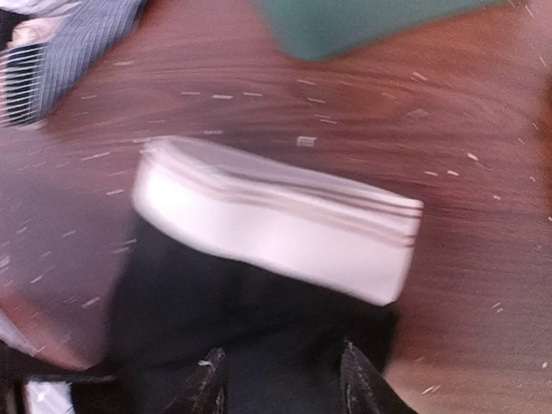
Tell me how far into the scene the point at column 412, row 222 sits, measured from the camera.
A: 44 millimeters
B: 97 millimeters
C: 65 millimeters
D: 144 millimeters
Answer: D: 144 millimeters
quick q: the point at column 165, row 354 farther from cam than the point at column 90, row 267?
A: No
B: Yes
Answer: A: No
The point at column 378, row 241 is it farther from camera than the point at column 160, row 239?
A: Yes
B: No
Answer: B: No
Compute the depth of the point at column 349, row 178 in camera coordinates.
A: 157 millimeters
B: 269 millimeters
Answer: A: 157 millimeters
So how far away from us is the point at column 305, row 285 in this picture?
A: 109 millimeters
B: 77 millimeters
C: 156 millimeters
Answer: C: 156 millimeters
